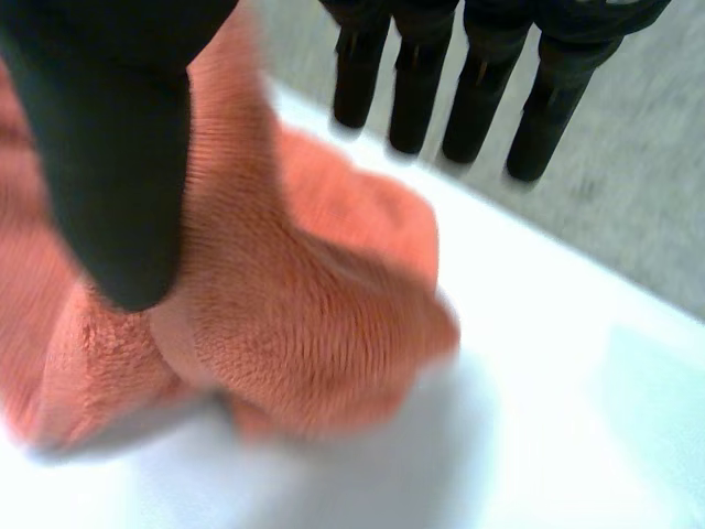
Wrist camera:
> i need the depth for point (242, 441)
The camera sees point (242, 441) at a depth of 148 millimeters.
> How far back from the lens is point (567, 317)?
Along the camera's viewing axis, point (567, 317) is 341 millimeters out.
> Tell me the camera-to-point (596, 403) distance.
Point (596, 403) appears at a camera distance of 244 millimeters.
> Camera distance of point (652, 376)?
Along the camera's viewing axis, point (652, 376) is 304 millimeters out.
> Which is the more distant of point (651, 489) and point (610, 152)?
Of point (651, 489) and point (610, 152), the more distant from the viewpoint is point (610, 152).
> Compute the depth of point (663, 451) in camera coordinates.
The z-distance from the camera to point (663, 451) is 227 millimeters.
